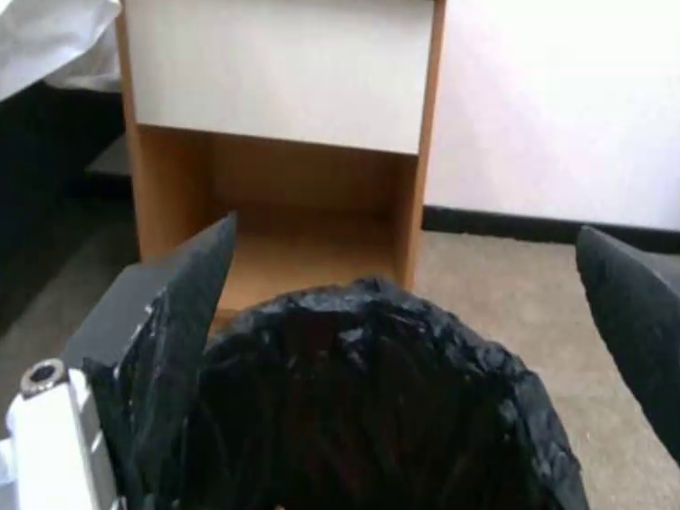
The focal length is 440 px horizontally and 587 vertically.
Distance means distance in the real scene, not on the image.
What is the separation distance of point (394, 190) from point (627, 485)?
52.0cm

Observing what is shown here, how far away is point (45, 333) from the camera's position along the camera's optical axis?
2.353 ft

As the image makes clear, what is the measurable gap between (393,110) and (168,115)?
28.5 centimetres

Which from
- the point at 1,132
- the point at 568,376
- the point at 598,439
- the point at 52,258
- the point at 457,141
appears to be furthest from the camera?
the point at 457,141

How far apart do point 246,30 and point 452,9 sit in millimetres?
521

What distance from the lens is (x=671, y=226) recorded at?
103.2 centimetres

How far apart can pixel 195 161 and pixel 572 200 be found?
2.752ft

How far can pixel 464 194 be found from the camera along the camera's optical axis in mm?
1017

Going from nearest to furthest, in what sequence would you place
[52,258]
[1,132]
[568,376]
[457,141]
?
[1,132], [568,376], [52,258], [457,141]

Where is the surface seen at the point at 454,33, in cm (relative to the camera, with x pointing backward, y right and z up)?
(-90.0, 23.8, 34.6)

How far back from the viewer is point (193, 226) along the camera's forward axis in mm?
810

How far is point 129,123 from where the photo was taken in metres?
0.58

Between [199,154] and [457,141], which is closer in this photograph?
[199,154]

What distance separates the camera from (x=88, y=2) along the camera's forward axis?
453 millimetres

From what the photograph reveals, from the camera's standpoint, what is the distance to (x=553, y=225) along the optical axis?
1034mm

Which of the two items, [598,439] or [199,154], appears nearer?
[598,439]

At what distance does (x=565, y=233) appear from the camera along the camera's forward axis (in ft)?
3.42

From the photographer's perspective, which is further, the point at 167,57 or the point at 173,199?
the point at 173,199

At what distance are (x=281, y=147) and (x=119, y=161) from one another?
397mm

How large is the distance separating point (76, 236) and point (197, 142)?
0.31 metres

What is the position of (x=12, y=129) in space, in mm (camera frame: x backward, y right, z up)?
(-514, -365, 105)

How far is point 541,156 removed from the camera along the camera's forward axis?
98.1 cm

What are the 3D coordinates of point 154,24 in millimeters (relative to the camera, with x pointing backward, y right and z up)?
(-532, -219, 205)
